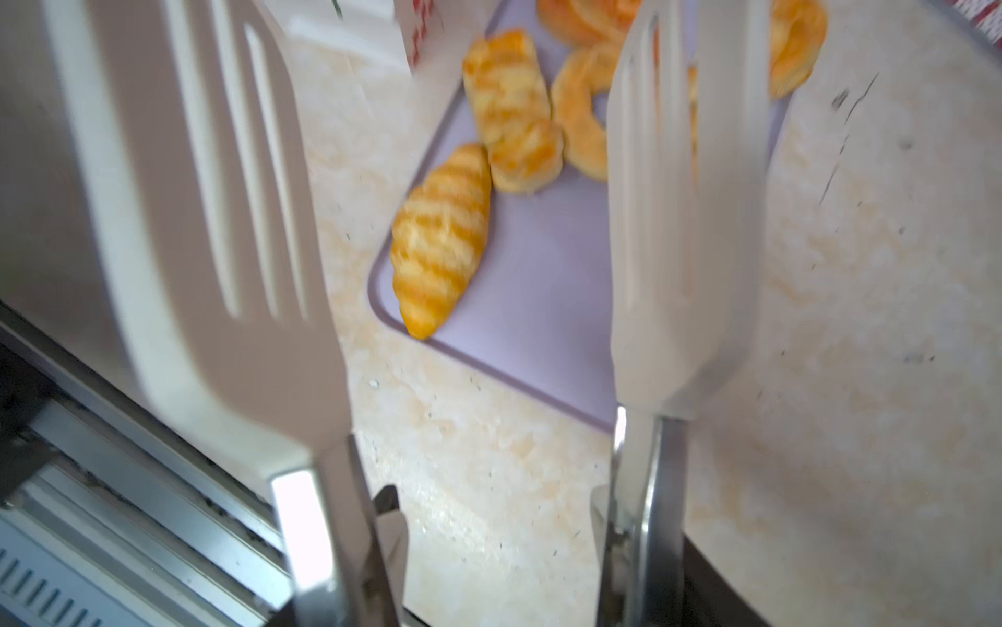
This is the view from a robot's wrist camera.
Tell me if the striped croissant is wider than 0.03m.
yes
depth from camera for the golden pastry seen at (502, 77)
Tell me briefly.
Roughly 0.254m.
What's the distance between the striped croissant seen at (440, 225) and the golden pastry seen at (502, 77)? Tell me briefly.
Estimated: 0.113m.
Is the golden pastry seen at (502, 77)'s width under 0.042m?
no
